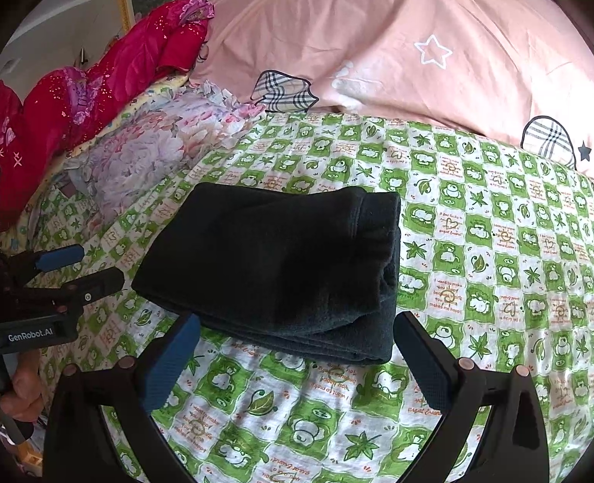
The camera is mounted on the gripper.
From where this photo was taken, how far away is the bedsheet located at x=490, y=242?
Around 8.1 inches.
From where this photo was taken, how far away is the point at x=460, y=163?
Around 10.4 inches.
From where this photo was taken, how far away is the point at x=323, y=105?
Around 15.4 inches.
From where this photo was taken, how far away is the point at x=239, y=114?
Around 18.7 inches.
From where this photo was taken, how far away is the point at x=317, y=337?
Around 5.8 inches.
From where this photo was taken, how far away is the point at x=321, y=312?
Around 5.2 inches.
